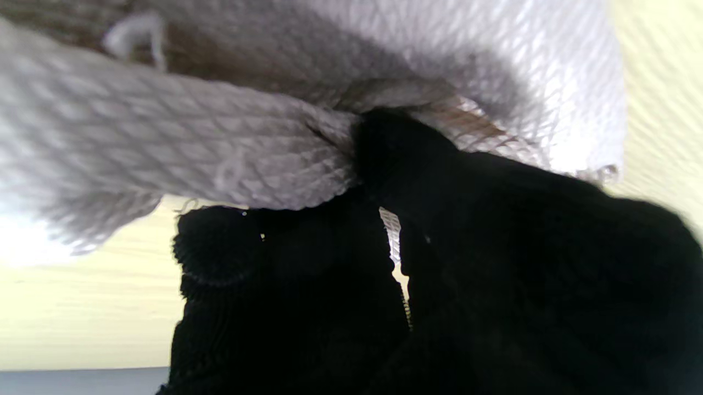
Q: What depth would a depth sensor at the camera report for the spot at x=678, y=170? I need it in cm. Reply in plain English.
A: Estimated at 13.4 cm.
Q: From where this photo was taken, how far away is the spot at x=629, y=48? I need it in cm. Reply in plain English.
A: That's 8.0 cm.
Q: what's the real distance the spot at x=629, y=48 to the spot at x=152, y=318
I need it in cm. Reply in plain English.
A: That's roughly 29.6 cm.
Q: What's the depth of the spot at x=686, y=91 in this frame? I need it in cm. Reply in plain English.
A: About 9.4 cm.
Q: So how far is the spot at x=678, y=170 from the spot at x=686, y=163? I need it in cm. Reply in plain English.
A: Somewhere around 0.5 cm.
Q: What distance is there between the spot at x=686, y=91 and the spot at x=643, y=140? I need it in cm. Reply in plain English.
A: About 2.3 cm.
Q: I'd like the distance from the camera to the spot at x=643, y=140. I need it in cm. Reply in plain English.
A: The spot at x=643, y=140 sits about 11.3 cm away.
Q: Range to the spot at x=636, y=71? I need it in cm. Reply in plain English.
A: Maybe 8.6 cm.
